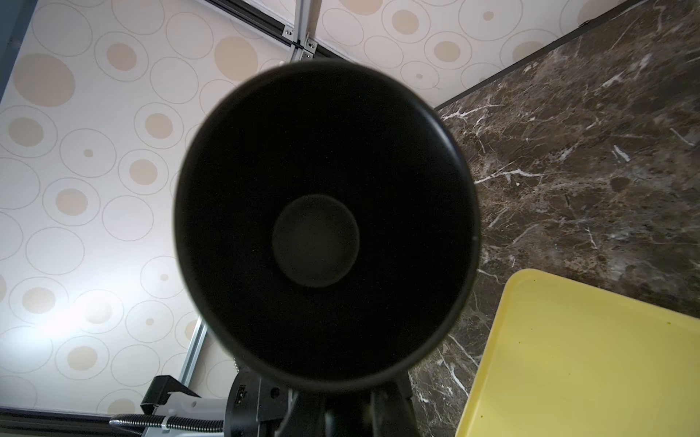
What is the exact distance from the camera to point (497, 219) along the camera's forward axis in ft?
1.32

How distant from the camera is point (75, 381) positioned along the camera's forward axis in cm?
58.9

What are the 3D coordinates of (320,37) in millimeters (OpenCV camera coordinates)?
(-76, -441, 642)

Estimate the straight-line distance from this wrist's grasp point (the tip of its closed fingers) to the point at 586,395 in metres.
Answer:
0.30

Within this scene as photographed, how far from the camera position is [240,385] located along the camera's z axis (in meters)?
0.23

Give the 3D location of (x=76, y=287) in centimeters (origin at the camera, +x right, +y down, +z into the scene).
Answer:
(-64.6, 15.8, 57.6)

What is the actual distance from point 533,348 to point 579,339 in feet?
0.16

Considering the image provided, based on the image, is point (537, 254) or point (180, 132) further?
point (180, 132)

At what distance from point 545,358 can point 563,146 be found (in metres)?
0.26

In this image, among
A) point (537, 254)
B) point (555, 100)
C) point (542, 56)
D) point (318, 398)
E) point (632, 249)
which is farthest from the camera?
point (542, 56)

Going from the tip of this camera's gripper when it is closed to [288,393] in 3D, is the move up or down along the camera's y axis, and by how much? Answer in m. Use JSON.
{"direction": "down", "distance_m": 0.065}

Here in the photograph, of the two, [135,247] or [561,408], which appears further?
[135,247]

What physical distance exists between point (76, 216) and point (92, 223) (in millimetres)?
33

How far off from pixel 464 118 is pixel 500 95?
9.2cm

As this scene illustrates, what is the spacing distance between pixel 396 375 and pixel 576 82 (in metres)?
0.47

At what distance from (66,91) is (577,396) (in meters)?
1.01

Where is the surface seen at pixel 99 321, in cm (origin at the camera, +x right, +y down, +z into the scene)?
(-61.0, 23.9, 59.3)

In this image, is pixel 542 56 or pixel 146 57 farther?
pixel 146 57

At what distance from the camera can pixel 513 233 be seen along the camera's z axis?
36.8 cm

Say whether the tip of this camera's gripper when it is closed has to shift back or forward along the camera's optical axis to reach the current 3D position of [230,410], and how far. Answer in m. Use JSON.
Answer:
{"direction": "forward", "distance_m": 0.115}

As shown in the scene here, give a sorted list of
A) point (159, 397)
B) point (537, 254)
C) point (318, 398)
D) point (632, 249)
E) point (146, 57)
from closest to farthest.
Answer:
point (318, 398) → point (632, 249) → point (159, 397) → point (537, 254) → point (146, 57)

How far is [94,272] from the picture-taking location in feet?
1.92

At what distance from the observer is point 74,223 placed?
1.862 feet

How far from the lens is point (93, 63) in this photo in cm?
55.7

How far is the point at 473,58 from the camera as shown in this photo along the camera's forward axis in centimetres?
53.3

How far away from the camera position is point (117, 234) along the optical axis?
23.29 inches

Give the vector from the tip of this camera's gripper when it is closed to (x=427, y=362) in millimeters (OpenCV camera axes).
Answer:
(144, 199, 352)
